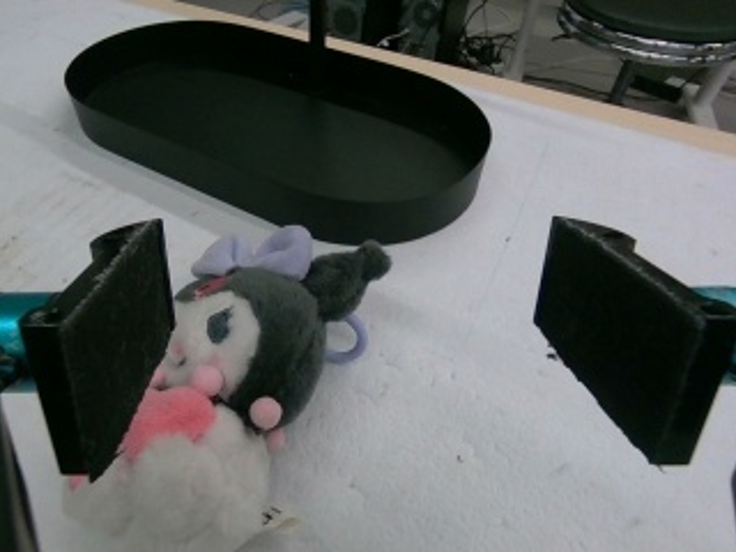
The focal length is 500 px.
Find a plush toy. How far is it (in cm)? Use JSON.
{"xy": [178, 497], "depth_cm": 12.3}
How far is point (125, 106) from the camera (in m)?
0.366
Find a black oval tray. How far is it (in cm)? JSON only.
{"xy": [341, 148], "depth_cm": 32.9}
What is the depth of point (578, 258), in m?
0.097
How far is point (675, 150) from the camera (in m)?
0.335
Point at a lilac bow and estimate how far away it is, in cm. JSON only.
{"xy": [284, 256], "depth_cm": 18.6}
